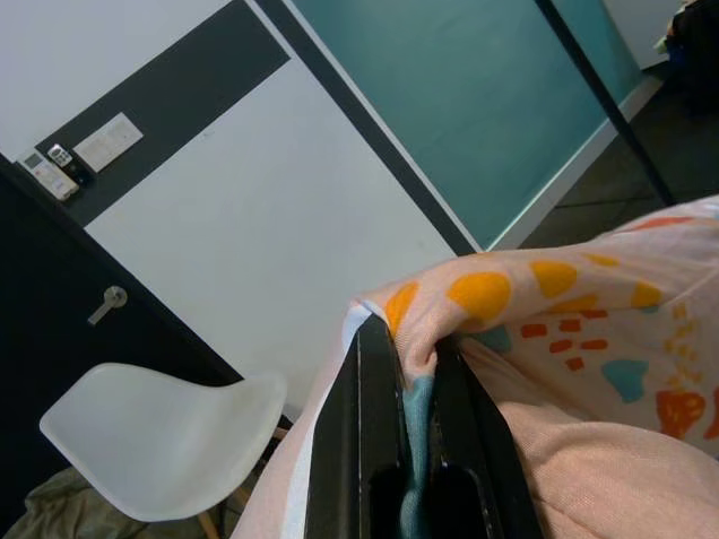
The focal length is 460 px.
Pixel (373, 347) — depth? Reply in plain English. Measured from the camera, pixel (373, 347) is 88 millimetres away.
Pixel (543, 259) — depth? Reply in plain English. Measured from the camera, pixel (543, 259) is 116 millimetres away.
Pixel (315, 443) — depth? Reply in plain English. Measured from the camera, pixel (315, 443) is 73 millimetres away.
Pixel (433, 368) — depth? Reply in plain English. Measured from the camera, pixel (433, 368) is 83 millimetres away.
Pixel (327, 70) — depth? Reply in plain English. Measured from the camera, pixel (327, 70) is 1340 millimetres away.
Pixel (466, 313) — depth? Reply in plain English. Measured from the camera, pixel (466, 313) is 95 millimetres away.
